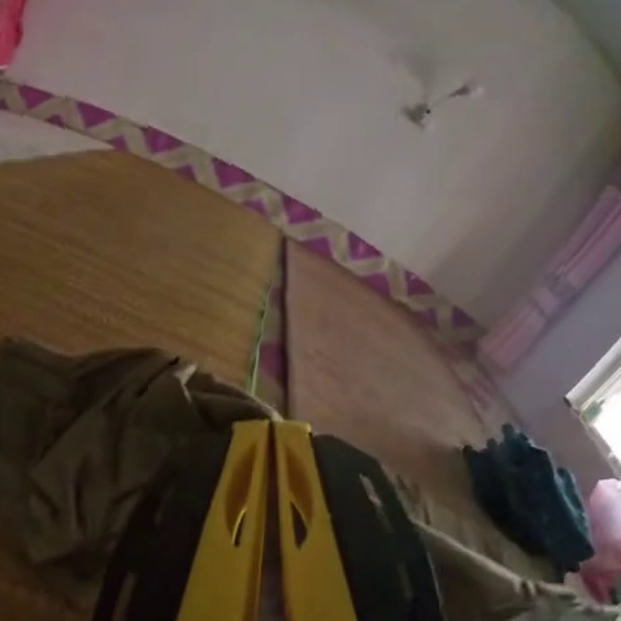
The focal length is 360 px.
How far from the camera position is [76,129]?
5.555ft

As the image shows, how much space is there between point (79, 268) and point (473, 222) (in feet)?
7.296

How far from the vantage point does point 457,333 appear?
2568 mm

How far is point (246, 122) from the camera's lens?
6.149 feet

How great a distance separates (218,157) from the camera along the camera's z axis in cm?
192.8

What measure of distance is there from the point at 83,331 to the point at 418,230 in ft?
6.774

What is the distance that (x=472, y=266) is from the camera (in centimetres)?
238.3

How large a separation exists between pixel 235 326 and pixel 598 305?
2.239 m

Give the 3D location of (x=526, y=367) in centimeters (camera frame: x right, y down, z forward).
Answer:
(142.7, 29.0, 217.6)

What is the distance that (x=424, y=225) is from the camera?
224.4cm

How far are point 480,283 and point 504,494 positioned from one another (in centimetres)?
183.0

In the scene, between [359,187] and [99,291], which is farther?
[359,187]

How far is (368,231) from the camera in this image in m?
2.227

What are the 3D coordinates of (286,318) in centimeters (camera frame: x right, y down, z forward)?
(-7.2, 2.4, 111.2)

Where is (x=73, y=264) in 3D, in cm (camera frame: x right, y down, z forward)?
(-50.8, -13.0, 70.9)

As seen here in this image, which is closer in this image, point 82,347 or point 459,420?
point 82,347

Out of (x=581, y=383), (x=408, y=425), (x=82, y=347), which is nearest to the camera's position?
(x=82, y=347)

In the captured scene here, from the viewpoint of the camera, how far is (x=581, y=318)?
78.37 inches

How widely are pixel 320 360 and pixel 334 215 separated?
1362 millimetres

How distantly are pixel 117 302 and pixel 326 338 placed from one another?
2.161 feet

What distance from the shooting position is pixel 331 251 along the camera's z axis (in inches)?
88.11

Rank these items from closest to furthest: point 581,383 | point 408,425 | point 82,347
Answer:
point 82,347 < point 408,425 < point 581,383

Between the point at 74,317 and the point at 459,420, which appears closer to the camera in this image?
the point at 74,317
